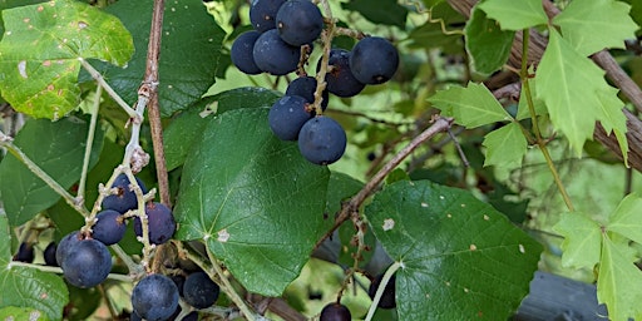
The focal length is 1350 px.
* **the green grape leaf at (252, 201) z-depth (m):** 0.429
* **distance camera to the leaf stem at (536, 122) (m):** 0.405
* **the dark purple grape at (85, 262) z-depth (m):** 0.384
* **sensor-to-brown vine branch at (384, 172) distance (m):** 0.435
